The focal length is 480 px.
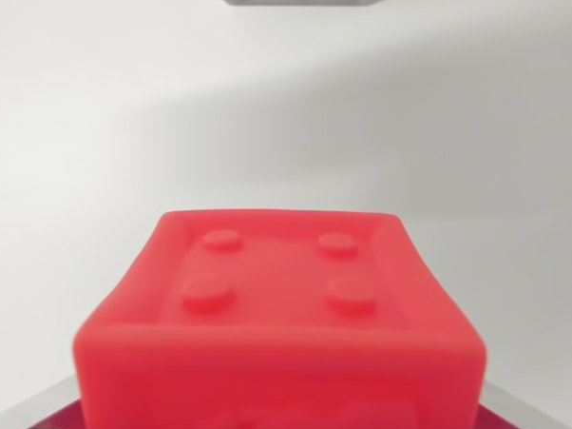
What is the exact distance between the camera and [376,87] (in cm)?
19.4

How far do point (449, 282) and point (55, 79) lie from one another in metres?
0.188

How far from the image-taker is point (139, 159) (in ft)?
0.667

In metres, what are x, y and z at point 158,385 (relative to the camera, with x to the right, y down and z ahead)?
(-0.018, 0.025, 0.070)

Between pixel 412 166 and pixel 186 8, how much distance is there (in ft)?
0.362

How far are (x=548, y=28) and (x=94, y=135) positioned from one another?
7.32 inches

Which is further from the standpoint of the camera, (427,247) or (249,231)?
(427,247)

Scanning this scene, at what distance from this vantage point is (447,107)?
0.642ft

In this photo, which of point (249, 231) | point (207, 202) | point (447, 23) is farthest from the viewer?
point (207, 202)

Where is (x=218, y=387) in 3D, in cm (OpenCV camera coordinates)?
(-1.0, 2.5, 7.0)

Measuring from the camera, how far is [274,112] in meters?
0.197

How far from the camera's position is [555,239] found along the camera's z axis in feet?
0.695

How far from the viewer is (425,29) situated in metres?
0.188

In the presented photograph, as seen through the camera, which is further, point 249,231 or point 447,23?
point 447,23

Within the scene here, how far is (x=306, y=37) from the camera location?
0.188 meters

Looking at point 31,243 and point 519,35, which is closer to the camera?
point 519,35

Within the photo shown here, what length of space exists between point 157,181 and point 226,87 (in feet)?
0.162

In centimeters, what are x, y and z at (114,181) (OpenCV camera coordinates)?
(-7.3, -1.4, 20.6)

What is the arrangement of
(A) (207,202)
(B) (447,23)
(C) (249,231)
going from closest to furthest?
(C) (249,231), (B) (447,23), (A) (207,202)

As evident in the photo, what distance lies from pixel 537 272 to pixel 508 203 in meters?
0.036

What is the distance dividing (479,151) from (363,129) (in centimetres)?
4.9

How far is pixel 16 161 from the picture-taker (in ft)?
0.670

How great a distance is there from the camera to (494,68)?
0.191m
